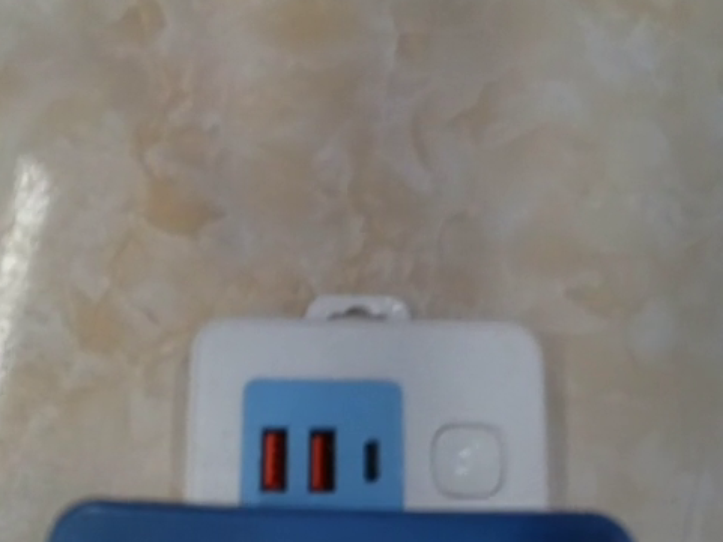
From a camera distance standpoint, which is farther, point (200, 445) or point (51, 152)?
point (51, 152)

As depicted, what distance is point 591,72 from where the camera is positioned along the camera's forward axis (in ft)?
0.75

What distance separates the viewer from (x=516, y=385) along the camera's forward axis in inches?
6.53

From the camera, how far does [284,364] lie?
0.526 feet

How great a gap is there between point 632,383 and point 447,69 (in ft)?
0.34

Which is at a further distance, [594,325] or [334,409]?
[594,325]

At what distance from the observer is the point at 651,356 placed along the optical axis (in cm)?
20.4

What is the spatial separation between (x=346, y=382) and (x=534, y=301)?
0.07 m

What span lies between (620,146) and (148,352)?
14.7 centimetres

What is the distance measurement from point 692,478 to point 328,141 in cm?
13.5

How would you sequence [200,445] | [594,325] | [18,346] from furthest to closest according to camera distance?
[594,325] → [18,346] → [200,445]

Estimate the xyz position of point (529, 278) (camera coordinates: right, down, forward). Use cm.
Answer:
(4.5, 0.2, 20.6)

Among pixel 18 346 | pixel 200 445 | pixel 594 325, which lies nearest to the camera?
pixel 200 445

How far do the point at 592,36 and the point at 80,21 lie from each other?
0.16m

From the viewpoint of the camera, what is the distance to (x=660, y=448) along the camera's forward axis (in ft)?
0.64

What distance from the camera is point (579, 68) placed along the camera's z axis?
0.23 metres

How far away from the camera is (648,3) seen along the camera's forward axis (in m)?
0.24

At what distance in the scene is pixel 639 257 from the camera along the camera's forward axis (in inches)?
8.34

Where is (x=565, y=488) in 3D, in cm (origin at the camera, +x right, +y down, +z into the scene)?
(5.3, 5.6, 19.0)

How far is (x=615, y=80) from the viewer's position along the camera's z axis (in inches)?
9.00

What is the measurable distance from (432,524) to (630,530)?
0.14 metres

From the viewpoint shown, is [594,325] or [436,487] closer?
[436,487]

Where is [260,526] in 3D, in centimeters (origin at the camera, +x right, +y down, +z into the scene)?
(-0.9, 2.4, 7.0)
